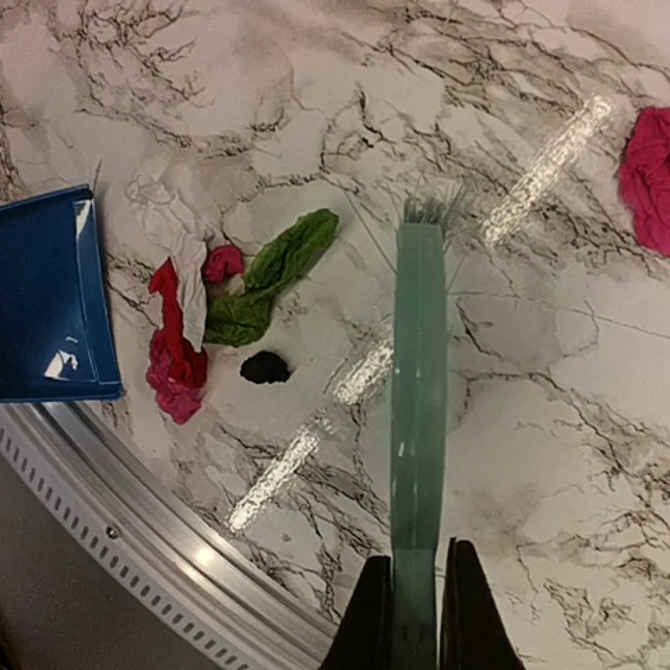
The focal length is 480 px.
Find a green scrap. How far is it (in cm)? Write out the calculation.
Location: (239, 320)
Endpoints: (220, 343), (319, 209)
Apparent size = sqrt((319 - 220)**2 + (343 - 209)**2) = 167 px
Physical size ~ 8.1 cm
Depth = focal length * physical size / apparent size = 480 * 8.1 / 167 = 23.3 cm
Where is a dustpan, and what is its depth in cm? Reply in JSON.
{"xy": [34, 324], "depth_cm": 24.1}
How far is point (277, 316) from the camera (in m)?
0.237
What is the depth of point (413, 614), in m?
0.072
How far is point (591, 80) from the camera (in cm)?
19.4
